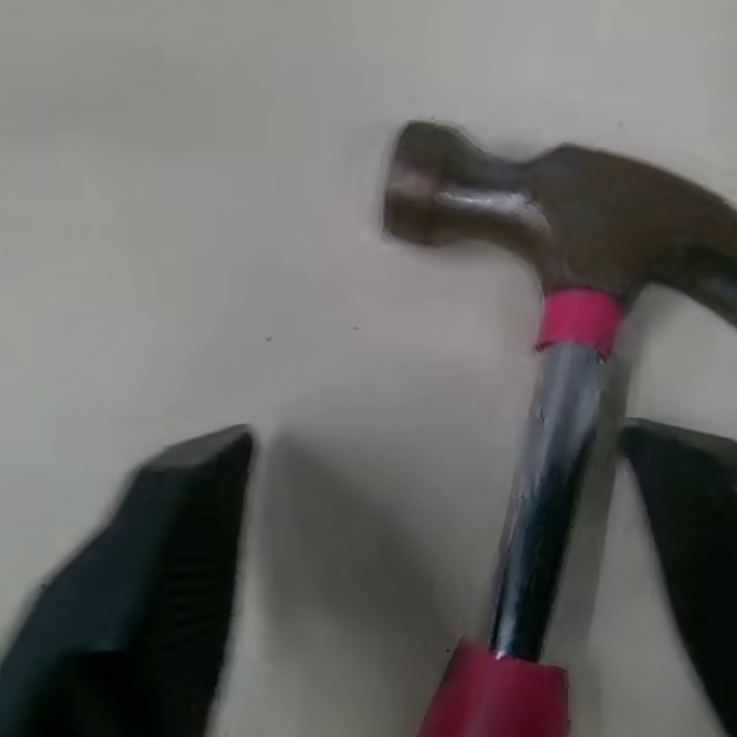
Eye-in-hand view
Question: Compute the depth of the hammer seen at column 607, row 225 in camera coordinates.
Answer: 9.2 cm from the camera.

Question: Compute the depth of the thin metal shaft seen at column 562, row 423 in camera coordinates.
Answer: 9.2 cm from the camera.

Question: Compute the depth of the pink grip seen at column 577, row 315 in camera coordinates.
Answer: 9.1 cm from the camera.

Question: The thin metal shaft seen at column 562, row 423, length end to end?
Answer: About 4.2 cm.

